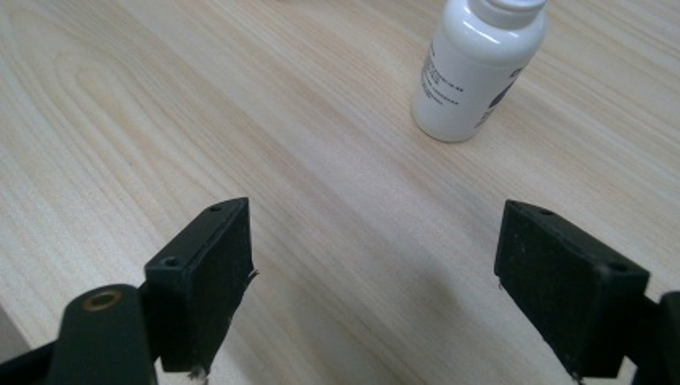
<question>Can you see whether pixel column 182, row 284 or pixel column 520, row 23 is farther from the camera? Tell me briefly.</question>
<answer>Pixel column 520, row 23 is deeper.</answer>
<question>How far is the small white bottle from me, looking through this camera? I need it in centimeters. Tell me briefly.</question>
<answer>10.6 cm or so.</answer>
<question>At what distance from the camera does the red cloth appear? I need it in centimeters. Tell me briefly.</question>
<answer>I don't see any red cloth in this image.</answer>
<question>please estimate depth for pixel column 37, row 151
I need it in centimeters. Tell me briefly.</question>
<answer>I'd say 13.8 cm.</answer>
